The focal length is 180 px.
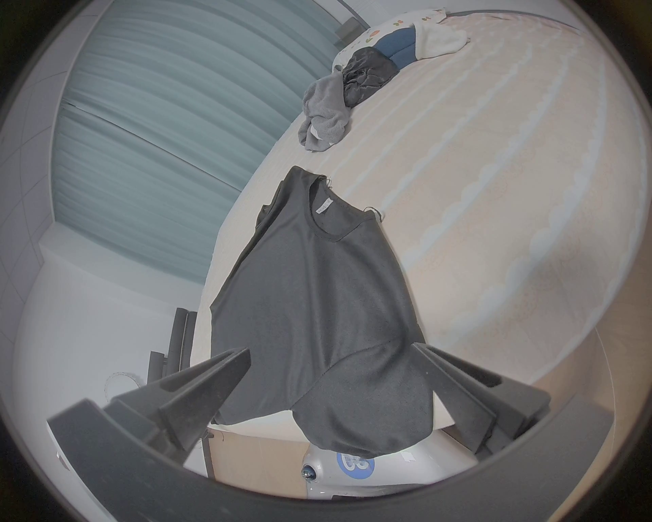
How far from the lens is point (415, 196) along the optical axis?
0.575 ft

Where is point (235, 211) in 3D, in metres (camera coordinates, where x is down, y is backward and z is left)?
(-0.347, -1.139, 0.637)

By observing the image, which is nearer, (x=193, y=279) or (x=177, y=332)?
(x=177, y=332)

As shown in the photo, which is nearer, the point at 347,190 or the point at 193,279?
the point at 347,190

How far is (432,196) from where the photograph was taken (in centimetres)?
15.9

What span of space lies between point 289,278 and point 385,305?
0.175 m

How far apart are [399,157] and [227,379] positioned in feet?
0.934

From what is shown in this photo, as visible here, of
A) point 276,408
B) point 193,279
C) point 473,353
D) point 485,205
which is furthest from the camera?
point 193,279

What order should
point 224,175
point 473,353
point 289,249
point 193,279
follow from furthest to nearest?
point 193,279, point 224,175, point 289,249, point 473,353

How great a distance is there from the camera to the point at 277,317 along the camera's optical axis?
271mm

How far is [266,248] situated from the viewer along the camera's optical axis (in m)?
0.403

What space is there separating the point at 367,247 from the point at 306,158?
0.402 m

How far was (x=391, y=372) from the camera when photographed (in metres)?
0.125

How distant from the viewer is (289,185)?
0.399 metres

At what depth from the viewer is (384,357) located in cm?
13.4

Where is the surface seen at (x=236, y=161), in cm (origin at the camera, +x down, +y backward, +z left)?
(-88.9, -135.4, 79.4)

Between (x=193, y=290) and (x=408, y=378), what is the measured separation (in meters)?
2.949

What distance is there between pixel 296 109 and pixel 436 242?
1632 mm

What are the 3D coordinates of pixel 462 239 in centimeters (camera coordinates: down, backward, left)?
(-1.8, -12.6, -11.5)

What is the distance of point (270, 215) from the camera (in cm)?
42.5

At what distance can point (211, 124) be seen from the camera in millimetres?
1069

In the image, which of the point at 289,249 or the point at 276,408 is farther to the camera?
the point at 289,249

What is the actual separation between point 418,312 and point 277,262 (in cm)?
26.7
